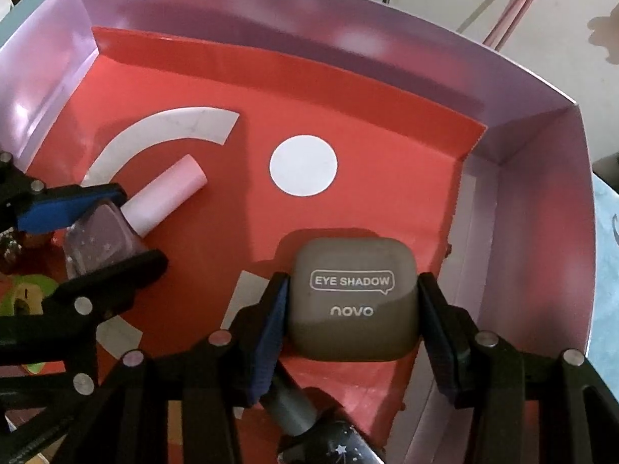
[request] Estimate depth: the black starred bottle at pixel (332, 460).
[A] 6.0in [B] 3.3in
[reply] [B]
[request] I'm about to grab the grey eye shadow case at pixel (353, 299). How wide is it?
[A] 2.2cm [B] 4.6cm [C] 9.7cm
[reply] [B]
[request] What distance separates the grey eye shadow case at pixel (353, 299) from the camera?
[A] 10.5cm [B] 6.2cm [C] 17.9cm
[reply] [A]
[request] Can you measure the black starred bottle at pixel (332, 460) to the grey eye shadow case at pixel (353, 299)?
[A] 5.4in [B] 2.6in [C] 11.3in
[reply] [B]
